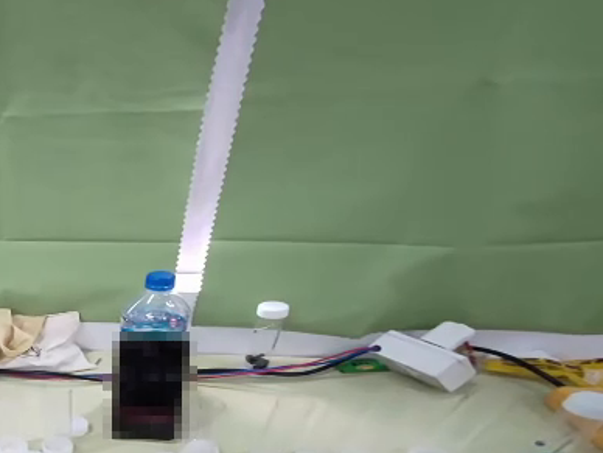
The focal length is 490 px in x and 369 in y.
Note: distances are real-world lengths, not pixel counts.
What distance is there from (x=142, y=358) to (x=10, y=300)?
0.26 metres

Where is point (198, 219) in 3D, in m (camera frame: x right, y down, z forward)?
(-0.109, -0.022, 0.696)

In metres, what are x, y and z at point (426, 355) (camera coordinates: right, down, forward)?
(0.151, 0.205, 0.736)

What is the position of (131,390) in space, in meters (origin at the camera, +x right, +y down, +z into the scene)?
(-0.140, 0.211, 0.500)

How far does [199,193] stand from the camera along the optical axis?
0.69m

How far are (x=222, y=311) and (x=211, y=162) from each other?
242 millimetres

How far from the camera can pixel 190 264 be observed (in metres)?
0.70

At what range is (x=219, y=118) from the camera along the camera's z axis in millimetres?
673

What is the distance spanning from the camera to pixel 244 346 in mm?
720

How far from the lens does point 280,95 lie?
2.040ft

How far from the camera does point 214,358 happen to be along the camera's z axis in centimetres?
72.8

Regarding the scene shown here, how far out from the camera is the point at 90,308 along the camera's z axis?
67.1 centimetres

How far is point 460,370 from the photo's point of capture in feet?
2.42

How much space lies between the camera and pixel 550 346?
93.5 centimetres
